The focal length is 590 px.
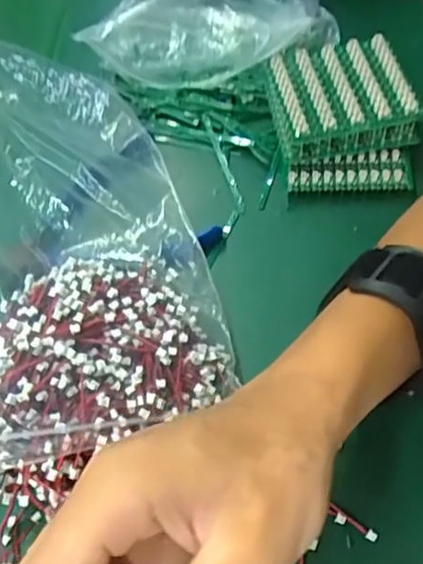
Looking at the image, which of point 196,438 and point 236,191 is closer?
point 196,438

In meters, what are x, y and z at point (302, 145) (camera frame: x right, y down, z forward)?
(0.058, -0.086, 0.384)

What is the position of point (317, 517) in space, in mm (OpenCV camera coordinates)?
(34, 76, 180)

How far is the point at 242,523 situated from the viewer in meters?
0.168

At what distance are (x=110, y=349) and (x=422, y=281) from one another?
0.151m

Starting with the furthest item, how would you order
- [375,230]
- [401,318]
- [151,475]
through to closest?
[375,230], [401,318], [151,475]

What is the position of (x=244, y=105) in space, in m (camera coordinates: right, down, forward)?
(0.025, -0.126, 0.444)

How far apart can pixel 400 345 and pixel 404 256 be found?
0.131 feet

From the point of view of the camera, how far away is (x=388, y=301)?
226 millimetres

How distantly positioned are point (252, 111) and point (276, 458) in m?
0.315

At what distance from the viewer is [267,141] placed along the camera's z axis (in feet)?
1.359

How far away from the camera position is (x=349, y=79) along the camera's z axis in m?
0.402

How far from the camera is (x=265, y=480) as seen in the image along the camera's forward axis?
17.5 centimetres

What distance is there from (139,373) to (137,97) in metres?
0.250

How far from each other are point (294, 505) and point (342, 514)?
0.111 metres

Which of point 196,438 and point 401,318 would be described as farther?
point 401,318

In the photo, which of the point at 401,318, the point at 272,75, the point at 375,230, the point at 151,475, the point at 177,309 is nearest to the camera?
the point at 151,475

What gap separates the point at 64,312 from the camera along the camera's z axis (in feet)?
0.979

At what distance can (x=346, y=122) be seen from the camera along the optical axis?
383mm

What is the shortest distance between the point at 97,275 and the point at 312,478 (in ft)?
0.597

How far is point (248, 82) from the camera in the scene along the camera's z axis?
1.456ft

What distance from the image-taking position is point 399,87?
1.286 ft

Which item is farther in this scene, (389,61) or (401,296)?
(389,61)
